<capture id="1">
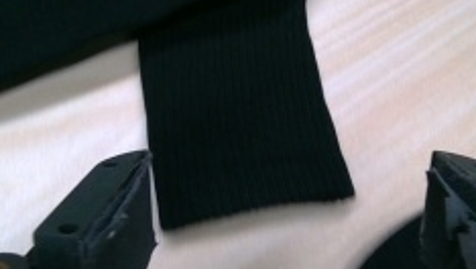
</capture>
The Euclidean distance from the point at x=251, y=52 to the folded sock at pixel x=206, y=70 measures 0.022 m.
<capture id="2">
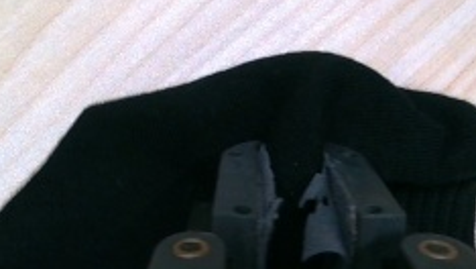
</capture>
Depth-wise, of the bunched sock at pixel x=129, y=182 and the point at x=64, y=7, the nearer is the bunched sock at pixel x=129, y=182.
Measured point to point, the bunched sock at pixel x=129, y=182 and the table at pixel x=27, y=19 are 0.067 m apart.
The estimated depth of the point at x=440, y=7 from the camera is 0.132 m.
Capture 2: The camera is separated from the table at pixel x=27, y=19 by 0.132 m.
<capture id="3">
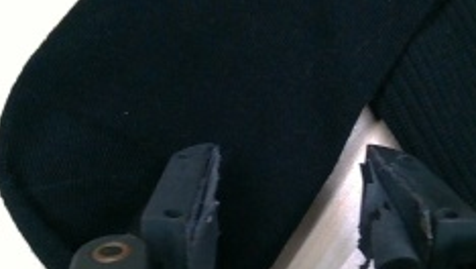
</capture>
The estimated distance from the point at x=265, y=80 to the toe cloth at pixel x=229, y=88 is 0.009 m.
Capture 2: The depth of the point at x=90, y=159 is 0.099 m.
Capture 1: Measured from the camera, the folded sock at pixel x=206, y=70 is 0.189 m away.
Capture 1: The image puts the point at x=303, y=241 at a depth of 0.161 m.
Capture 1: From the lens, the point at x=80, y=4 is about 0.196 m away.
